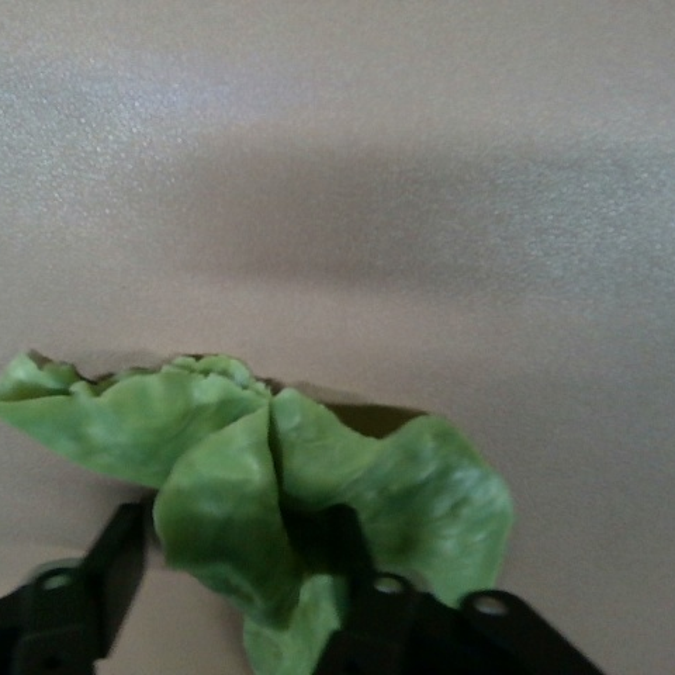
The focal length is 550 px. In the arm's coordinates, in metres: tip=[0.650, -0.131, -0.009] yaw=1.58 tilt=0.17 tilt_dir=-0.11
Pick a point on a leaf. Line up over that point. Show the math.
Leaf: at (238, 480)
Where the gripper would land: (235, 549)
Gap right in the image ≈ 0.004 m
Gap up in the image ≈ 0.039 m
Image right, in the arm's axes = (cos(yaw), sin(yaw)) = (cos(1.58), sin(1.58)) = (-0.009, 1.000)
Image up, in the arm's axes = (-sin(yaw), cos(yaw)) = (-1.000, -0.009)
Move = gap right × image right + gap up × image up = 0.004 × (-0.009, 1.000) + 0.039 × (-1.000, -0.009) = (-0.039, 0.004) m
New position = tip + move = (0.650, -0.131) + (-0.039, 0.004) = (0.611, -0.127) m
Distance to move = √((-0.039)² + 0.004²) = 0.039 m
Lined up before moving (within 0.02 m)? 0.039 ≥ 0.02, so no
